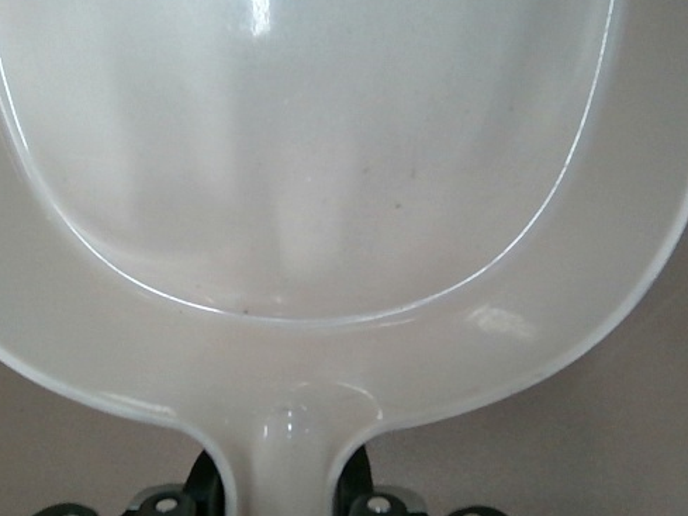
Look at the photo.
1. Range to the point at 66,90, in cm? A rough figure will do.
20 cm, roughly.
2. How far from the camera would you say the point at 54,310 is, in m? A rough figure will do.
Its depth is about 0.17 m.
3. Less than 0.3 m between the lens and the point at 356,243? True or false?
True
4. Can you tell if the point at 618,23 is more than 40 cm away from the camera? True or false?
False
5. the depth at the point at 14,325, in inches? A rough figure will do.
Approximately 6 in.
